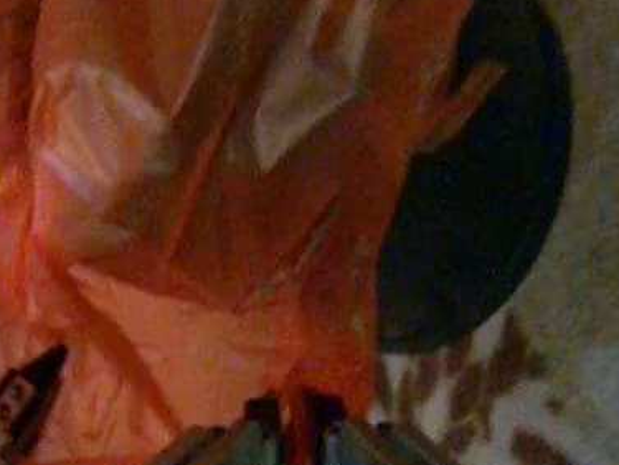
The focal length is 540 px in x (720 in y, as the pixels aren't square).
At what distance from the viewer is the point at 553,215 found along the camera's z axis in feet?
1.28

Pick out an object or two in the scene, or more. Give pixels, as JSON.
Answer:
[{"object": "trash bin", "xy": [489, 160]}, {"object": "draped bag", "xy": [167, 111]}]

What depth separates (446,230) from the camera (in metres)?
0.36

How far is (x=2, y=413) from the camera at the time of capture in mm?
199

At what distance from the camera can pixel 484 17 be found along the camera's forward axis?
35.6 centimetres

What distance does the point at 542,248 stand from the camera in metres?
0.39

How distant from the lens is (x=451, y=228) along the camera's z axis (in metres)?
0.36
